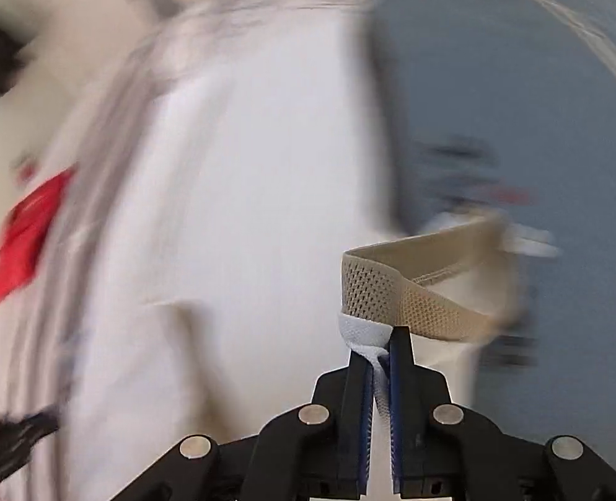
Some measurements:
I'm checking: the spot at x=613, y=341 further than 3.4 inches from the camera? yes
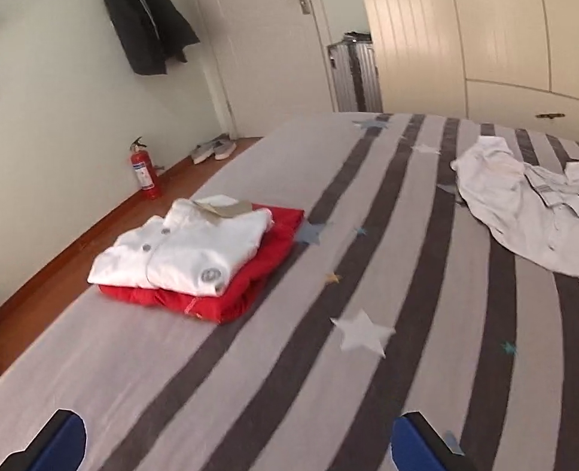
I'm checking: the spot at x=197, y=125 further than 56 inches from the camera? yes
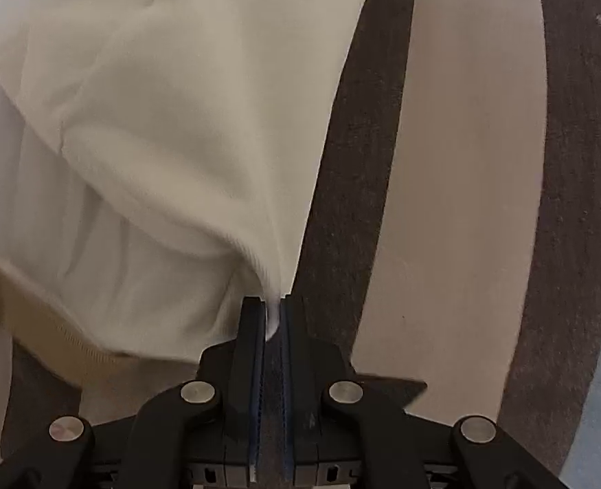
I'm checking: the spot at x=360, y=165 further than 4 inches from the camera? yes
